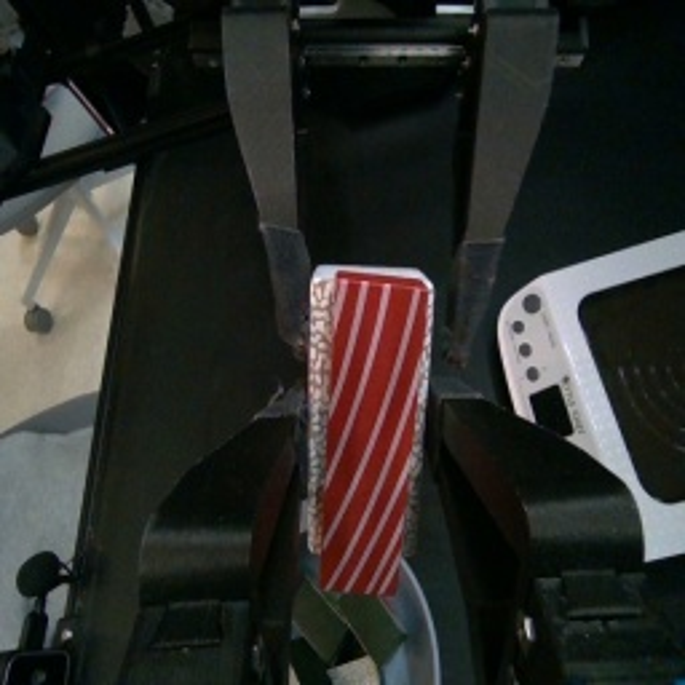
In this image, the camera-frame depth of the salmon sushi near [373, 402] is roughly one hundred fifteen millimetres.
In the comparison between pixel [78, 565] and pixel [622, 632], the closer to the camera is pixel [622, 632].
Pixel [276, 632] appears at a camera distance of one hundred millimetres.
